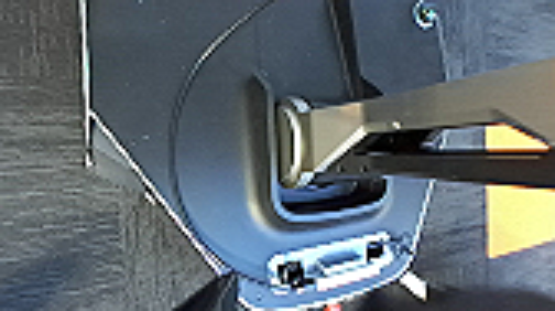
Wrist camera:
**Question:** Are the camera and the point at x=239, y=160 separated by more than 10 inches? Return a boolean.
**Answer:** True

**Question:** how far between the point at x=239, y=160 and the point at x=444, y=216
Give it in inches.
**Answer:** 36

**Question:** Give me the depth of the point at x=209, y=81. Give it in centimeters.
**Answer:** 44

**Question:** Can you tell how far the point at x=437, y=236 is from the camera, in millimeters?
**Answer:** 1035

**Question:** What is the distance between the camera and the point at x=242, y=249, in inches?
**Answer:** 17

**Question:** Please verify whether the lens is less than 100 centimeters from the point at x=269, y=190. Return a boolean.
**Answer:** True

